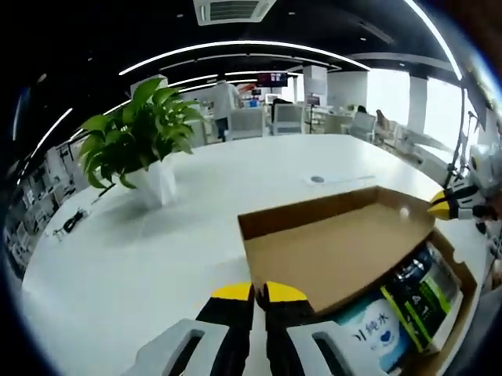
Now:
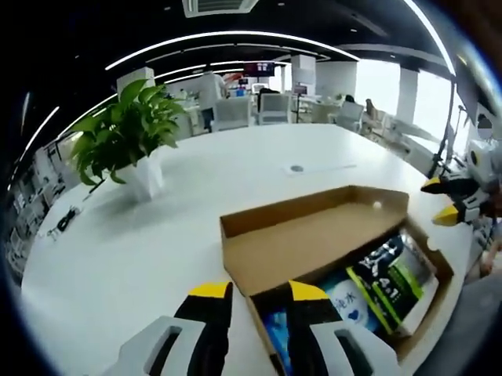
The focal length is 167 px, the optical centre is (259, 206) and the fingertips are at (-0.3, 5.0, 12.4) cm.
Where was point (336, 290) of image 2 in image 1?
[368, 311]
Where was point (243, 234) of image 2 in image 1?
[264, 236]
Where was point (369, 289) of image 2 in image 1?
[402, 308]
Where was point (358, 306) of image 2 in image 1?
[391, 327]
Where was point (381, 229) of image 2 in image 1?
[412, 243]
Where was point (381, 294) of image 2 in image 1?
[414, 312]
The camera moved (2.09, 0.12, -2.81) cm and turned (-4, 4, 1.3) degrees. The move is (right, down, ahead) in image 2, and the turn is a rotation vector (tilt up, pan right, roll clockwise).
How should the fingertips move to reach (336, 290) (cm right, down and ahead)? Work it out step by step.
Match in image 1: (368, 311)
Lens distortion: too large to triangulate
Estimated depth ≈ 17.8 cm
Right of the camera ≈ 9.8 cm
Down from the camera ≈ 10.7 cm
From the fingertips = (right, down, depth) - fingertips = (9.8, 10.7, 17.8) - (-0.3, 5.0, 12.4) = (10.1, 5.7, 5.4) cm
Between the fingers? no
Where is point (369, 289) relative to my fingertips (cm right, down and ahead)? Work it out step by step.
Match in image 1: (402, 308)
Lens distortion: too large to triangulate
Estimated depth ≈ 15.6 cm
Right of the camera ≈ 13.8 cm
Down from the camera ≈ 10.4 cm
From the fingertips = (right, down, depth) - fingertips = (13.8, 10.4, 15.6) - (-0.3, 5.0, 12.4) = (14.1, 5.4, 3.2) cm
Between the fingers? no
